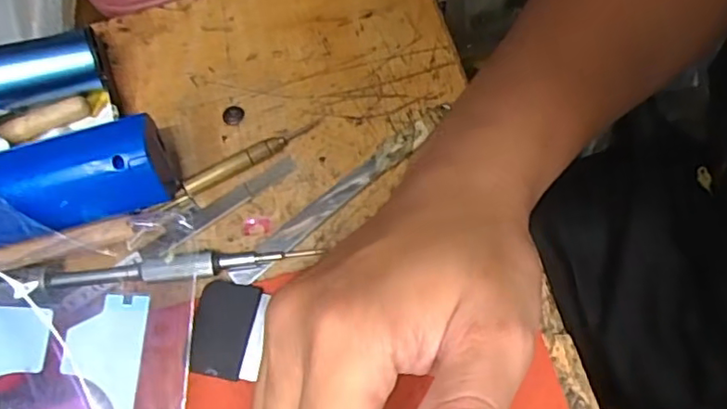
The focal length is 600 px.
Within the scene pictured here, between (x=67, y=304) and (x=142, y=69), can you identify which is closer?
(x=67, y=304)

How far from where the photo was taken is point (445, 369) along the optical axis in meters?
0.167

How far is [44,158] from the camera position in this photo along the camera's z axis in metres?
0.243

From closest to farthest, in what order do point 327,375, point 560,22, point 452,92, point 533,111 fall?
point 327,375
point 533,111
point 560,22
point 452,92

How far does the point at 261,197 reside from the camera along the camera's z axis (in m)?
0.285

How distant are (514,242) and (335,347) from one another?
0.238ft

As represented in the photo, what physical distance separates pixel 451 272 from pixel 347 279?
0.103 feet

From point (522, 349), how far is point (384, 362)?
1.56 inches

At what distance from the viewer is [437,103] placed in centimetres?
29.4

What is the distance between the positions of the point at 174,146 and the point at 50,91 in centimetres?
6.2

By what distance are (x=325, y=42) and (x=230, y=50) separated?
5.0cm

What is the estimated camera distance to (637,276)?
0.417 metres

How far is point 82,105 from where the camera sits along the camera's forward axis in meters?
0.302

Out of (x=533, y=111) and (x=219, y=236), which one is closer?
(x=533, y=111)

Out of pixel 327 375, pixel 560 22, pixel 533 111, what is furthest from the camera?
pixel 560 22

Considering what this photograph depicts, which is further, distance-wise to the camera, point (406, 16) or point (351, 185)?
point (406, 16)

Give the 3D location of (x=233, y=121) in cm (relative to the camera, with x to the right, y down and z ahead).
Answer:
(-6.5, -4.1, 30.2)

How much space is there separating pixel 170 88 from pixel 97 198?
3.51 inches

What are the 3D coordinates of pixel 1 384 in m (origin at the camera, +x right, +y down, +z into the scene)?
(-0.127, 0.063, 0.213)

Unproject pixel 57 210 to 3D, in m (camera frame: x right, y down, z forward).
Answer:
(-0.122, 0.002, 0.242)

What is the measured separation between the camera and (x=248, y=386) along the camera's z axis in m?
0.245

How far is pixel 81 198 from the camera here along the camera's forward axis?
243mm

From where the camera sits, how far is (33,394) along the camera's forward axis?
213mm
